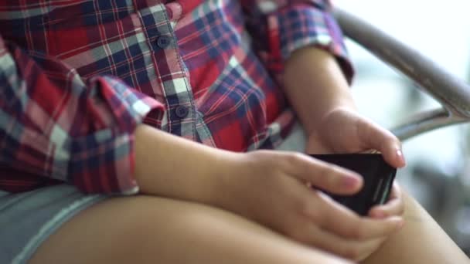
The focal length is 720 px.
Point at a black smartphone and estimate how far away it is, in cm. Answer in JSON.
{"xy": [370, 177], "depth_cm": 71.7}
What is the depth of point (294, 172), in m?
0.676
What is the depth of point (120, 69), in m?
0.777
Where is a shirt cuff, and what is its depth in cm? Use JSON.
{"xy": [111, 141], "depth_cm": 68.3}
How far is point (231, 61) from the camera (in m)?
0.887
